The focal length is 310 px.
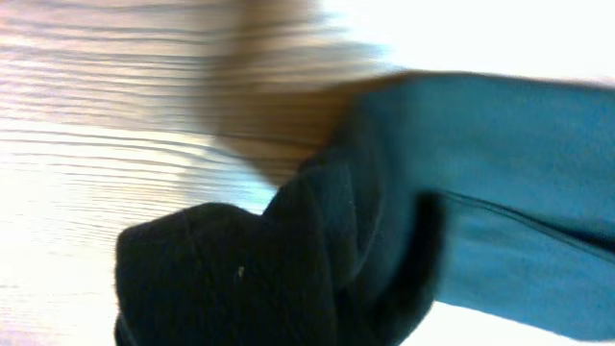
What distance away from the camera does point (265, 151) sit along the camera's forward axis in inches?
6.64

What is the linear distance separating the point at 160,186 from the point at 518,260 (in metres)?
0.224

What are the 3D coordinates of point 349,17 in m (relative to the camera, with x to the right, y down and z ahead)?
(0.017, -0.064, 0.128)

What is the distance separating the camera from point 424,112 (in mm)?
148

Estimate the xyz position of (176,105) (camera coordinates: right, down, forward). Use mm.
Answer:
(-66, -34, 155)

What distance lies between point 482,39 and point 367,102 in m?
0.054

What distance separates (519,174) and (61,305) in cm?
37.3

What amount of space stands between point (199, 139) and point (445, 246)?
157mm

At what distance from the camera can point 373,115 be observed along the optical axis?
150 mm

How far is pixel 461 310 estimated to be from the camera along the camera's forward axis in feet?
0.793

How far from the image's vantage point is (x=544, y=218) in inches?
6.80

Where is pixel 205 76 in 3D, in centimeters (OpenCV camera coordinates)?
(-4.8, -4.6, 14.6)

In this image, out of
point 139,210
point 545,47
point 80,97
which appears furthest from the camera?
point 139,210

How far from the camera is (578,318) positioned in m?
0.217

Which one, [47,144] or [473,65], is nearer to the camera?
[473,65]

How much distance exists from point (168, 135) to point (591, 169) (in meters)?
0.216

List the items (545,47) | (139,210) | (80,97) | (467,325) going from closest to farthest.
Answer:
(545,47) → (80,97) → (139,210) → (467,325)

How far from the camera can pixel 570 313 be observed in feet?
0.705

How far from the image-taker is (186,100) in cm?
15.4

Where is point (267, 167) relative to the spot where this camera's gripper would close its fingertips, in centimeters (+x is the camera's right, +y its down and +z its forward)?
(-2.2, -3.7, 8.0)

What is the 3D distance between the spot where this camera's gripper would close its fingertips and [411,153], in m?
0.094

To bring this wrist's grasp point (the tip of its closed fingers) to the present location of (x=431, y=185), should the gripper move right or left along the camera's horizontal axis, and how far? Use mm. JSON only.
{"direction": "right", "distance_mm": 68}

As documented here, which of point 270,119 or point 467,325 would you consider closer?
point 270,119

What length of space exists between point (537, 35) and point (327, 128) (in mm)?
97

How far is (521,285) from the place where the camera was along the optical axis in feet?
0.669

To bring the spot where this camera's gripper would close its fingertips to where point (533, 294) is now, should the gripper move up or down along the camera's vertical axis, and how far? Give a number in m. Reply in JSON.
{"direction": "down", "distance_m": 0.047}

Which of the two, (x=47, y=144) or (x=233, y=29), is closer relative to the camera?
(x=233, y=29)
